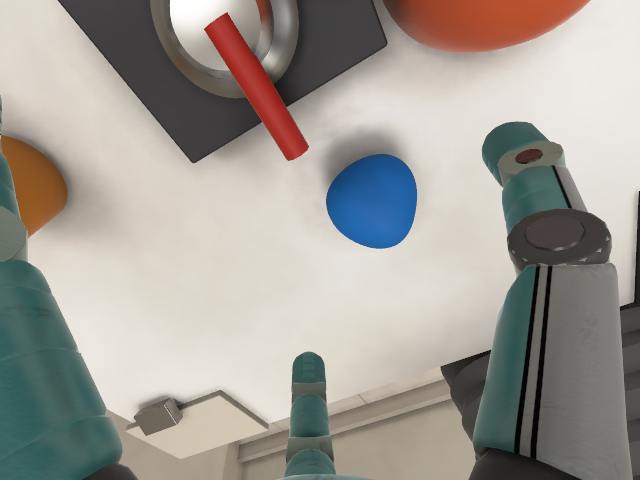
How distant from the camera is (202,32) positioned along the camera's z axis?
0.504 feet

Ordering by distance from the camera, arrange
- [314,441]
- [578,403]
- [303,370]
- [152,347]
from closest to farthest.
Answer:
[578,403]
[314,441]
[303,370]
[152,347]

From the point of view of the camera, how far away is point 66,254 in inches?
12.07

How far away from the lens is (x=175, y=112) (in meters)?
0.206

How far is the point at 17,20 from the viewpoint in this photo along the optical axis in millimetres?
203

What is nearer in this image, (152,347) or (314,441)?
(314,441)

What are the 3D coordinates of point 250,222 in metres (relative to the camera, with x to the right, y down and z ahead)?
(-0.064, -0.016, 0.295)

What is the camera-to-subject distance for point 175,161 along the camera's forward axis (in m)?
0.259

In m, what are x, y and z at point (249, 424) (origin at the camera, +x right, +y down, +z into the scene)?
(-0.107, 0.281, 0.486)

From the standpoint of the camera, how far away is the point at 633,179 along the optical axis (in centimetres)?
28.7

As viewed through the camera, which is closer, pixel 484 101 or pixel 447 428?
pixel 484 101

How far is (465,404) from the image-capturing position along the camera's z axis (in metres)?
0.446

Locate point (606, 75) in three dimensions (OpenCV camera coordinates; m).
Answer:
(0.212, -0.122, 0.237)

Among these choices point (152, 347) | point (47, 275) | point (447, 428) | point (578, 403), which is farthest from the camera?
point (447, 428)

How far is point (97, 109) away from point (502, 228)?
360 millimetres

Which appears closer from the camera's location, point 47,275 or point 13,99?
point 13,99

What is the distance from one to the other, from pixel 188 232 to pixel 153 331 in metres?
0.154

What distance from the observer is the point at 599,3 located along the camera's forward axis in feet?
0.694

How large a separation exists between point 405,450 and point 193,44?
2.055 metres

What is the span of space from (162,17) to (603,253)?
0.687 ft

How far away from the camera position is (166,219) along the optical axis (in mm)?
290

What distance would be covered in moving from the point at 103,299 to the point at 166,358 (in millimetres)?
112

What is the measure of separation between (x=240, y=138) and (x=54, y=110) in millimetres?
134
